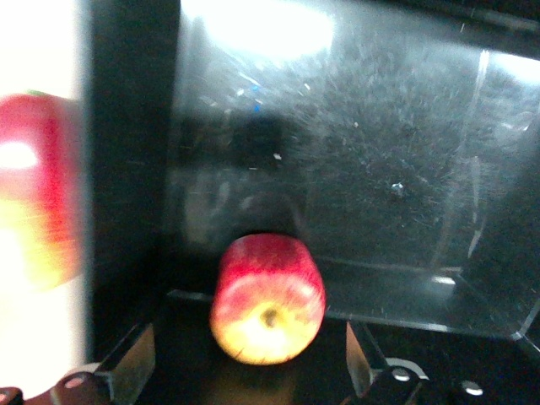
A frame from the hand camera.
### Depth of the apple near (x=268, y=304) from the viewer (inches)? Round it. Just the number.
7

